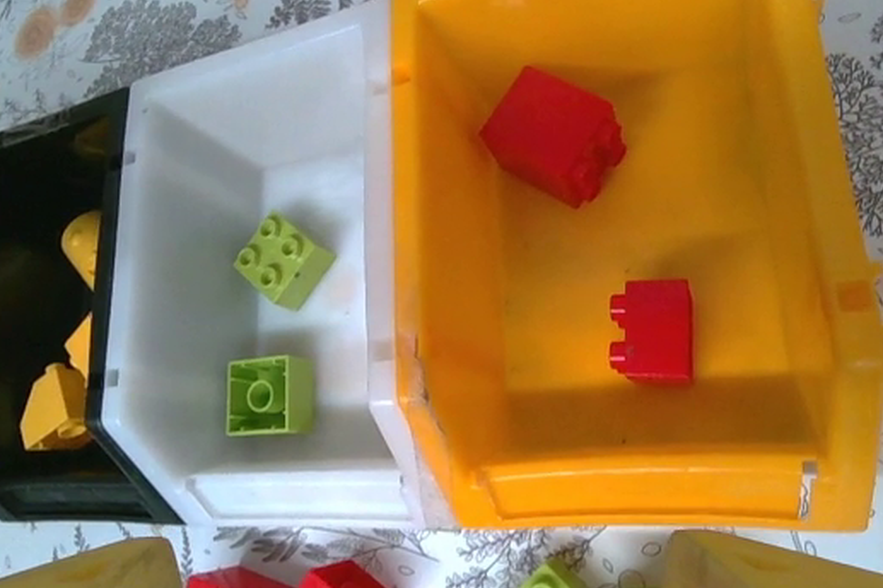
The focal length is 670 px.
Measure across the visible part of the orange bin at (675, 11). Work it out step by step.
Actual span ≈ 12.1 cm
Edges: (396, 219), (854, 214)
Span in pixels = sqrt((854 - 396)^2 + (219 - 214)^2) = 458 px
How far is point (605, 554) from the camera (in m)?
0.236
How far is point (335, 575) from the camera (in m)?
0.255
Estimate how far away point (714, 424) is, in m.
0.226
